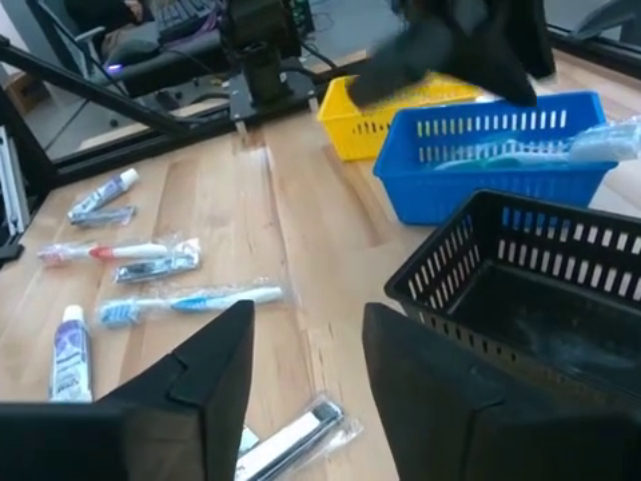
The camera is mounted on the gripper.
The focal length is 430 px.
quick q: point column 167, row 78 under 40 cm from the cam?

no

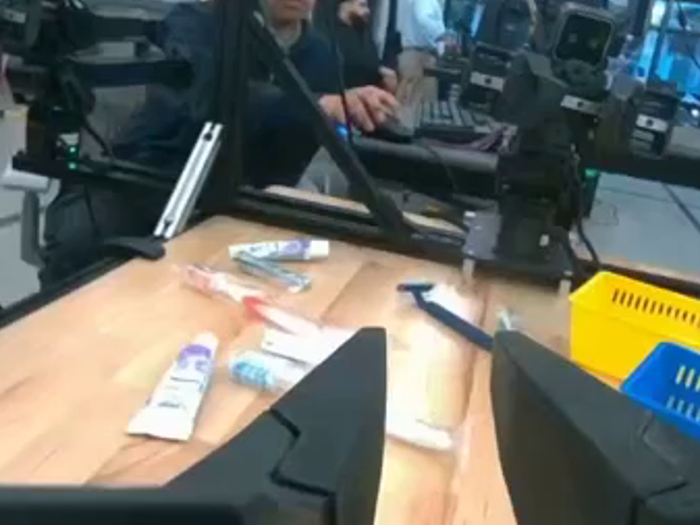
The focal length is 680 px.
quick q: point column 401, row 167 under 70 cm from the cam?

no

